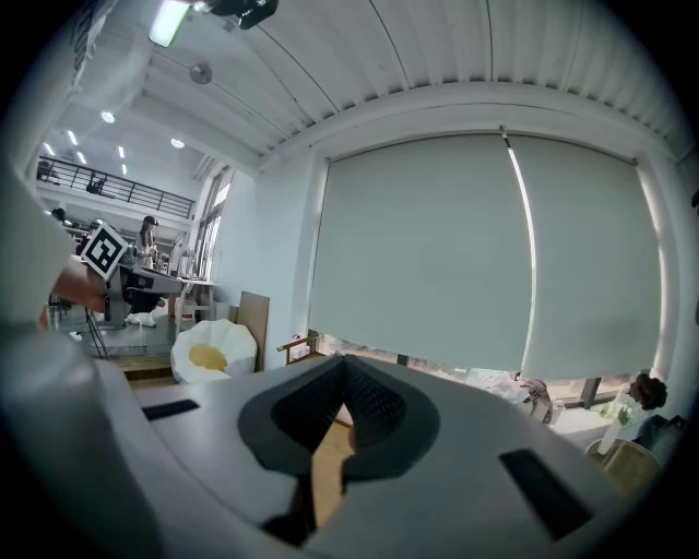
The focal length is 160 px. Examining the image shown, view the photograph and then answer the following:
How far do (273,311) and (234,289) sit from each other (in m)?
0.98

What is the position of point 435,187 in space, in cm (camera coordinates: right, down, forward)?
(65.9, -67.6, 106.3)

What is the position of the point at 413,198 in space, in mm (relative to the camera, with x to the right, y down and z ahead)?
(506, -605, 1142)

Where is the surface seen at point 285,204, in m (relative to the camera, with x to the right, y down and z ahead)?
(-0.644, -0.764, 1.597)

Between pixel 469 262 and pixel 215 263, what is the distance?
11.656ft

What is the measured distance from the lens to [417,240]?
3.628 feet

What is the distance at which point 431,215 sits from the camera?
3.499 ft

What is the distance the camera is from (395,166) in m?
1.23

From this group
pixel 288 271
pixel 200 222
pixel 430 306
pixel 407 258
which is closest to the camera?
pixel 430 306

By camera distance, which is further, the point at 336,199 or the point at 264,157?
the point at 264,157

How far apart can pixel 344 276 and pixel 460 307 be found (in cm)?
89.3

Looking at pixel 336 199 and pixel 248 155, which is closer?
pixel 336 199

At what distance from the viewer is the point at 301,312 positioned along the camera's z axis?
1.50 m

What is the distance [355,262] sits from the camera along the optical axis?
134.1 centimetres

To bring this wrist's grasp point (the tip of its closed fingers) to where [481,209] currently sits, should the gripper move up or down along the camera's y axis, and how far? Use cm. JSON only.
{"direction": "up", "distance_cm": 51.8}

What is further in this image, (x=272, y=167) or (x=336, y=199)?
(x=272, y=167)

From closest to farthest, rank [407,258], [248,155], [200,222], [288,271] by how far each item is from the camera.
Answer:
[407,258] < [288,271] < [248,155] < [200,222]

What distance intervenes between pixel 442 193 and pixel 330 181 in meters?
1.11

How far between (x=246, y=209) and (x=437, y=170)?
240.1 centimetres

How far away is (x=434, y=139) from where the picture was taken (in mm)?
1067

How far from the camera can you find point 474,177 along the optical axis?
916mm

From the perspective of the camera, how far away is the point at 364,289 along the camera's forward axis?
127.9cm

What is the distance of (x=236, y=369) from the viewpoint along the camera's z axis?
1.26 meters

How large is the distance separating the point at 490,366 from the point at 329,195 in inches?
76.35

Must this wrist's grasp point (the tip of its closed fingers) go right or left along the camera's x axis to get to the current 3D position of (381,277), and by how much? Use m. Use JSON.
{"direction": "right", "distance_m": 0.266}

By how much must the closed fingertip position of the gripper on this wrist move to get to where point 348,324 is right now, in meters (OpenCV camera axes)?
(0.023, 0.333, 1.210)

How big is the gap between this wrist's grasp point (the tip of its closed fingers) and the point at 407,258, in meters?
1.13
